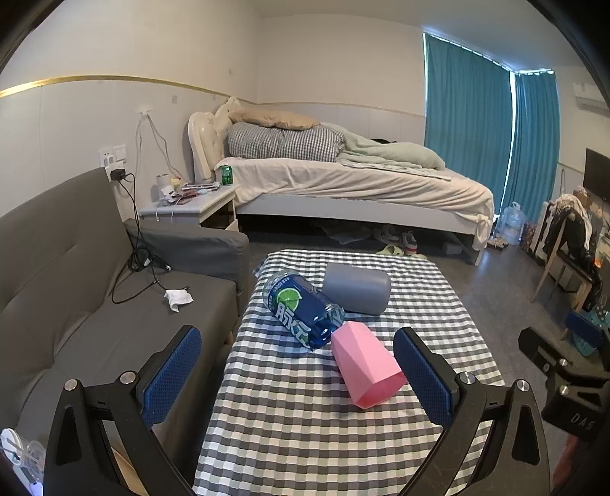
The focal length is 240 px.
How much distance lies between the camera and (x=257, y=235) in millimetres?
1749

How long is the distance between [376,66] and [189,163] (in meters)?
2.450

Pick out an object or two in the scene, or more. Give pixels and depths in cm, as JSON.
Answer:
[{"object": "bottle", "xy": [301, 307], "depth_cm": 28.9}]

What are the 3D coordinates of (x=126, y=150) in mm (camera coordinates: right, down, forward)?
(-802, -521, 802)

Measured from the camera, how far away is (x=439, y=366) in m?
0.073

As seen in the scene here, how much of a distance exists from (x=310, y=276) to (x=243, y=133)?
4.845 ft

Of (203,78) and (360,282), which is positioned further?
(203,78)

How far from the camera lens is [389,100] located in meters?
2.167

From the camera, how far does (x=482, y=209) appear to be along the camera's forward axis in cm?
122.4

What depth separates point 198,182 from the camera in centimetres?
143.2

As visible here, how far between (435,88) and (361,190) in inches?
91.33

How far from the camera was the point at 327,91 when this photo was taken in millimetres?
2220

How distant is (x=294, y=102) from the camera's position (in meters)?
2.322

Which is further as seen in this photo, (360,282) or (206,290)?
(206,290)

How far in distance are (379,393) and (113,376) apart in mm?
595

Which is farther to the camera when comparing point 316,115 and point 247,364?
point 316,115

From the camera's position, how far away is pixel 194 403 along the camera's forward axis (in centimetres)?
47.1

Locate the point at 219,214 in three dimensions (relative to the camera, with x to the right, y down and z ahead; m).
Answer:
(-0.454, -0.273, 1.318)
